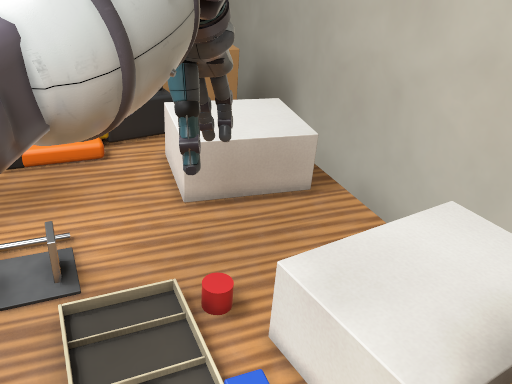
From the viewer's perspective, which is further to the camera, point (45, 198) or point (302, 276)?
point (45, 198)

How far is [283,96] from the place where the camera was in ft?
7.02

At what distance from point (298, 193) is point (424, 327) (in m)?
0.65

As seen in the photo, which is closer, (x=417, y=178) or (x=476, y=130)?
(x=476, y=130)

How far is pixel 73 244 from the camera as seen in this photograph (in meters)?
0.97

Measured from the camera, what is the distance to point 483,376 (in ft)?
1.80

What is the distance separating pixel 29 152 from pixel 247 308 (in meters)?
0.76

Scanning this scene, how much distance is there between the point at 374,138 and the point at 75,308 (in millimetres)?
1138

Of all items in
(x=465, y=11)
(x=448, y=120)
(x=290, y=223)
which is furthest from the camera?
(x=448, y=120)

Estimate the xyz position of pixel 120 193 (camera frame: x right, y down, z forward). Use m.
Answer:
(-0.335, 0.004, 1.164)

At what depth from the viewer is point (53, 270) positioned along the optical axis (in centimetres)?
83.9

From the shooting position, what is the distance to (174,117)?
3.935ft

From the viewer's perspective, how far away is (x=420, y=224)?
2.734 feet

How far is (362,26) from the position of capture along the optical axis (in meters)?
1.57

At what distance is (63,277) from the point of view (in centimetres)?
87.0

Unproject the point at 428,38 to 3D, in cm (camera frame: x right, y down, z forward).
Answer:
(48.4, -43.0, 132.0)

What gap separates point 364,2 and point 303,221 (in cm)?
84.9

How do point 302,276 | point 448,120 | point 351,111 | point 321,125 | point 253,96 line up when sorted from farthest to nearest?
point 253,96, point 321,125, point 351,111, point 448,120, point 302,276

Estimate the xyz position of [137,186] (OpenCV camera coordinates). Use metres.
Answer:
(-0.302, -0.014, 1.200)

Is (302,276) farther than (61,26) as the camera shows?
Yes

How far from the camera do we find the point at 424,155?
4.591 ft

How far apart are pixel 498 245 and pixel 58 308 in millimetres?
738

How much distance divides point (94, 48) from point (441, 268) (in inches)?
24.95
